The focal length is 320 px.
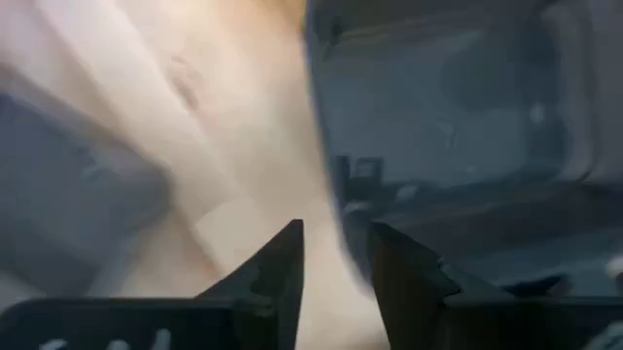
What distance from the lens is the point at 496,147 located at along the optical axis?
0.669 feet

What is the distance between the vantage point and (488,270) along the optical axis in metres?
0.203

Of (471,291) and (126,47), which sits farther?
(126,47)

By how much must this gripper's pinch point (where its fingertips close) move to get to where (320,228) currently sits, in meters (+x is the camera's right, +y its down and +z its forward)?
(-0.003, 0.018, 0.111)

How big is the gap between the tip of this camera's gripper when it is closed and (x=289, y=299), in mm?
43

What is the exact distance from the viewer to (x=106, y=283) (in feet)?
0.706

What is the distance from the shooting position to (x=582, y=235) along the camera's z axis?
20.5cm

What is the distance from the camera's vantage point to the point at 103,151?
0.209m

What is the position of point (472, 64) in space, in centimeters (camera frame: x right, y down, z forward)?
(10.5, -7.2, 20.1)

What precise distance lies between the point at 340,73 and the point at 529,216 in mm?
155

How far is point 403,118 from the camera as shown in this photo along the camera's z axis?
202 millimetres

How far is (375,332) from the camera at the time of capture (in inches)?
8.95

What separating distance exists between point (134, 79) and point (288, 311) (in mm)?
199

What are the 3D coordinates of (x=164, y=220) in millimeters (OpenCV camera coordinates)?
(-98, 30, 214)

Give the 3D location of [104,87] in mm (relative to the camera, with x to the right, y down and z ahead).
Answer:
(-135, -59, 206)

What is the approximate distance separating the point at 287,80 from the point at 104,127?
12.6 cm

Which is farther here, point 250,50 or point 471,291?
point 250,50

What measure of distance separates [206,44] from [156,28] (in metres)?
0.034

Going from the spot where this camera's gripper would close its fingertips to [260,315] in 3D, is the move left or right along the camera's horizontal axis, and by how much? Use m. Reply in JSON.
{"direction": "left", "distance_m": 0.017}

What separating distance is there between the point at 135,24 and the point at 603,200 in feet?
1.066

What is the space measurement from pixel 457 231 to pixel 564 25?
152 millimetres

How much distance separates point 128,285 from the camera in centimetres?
21.6

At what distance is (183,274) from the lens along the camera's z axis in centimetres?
21.7

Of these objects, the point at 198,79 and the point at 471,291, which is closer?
the point at 471,291

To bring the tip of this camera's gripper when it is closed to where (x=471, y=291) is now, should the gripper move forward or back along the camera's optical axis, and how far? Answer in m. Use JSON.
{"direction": "back", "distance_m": 0.048}
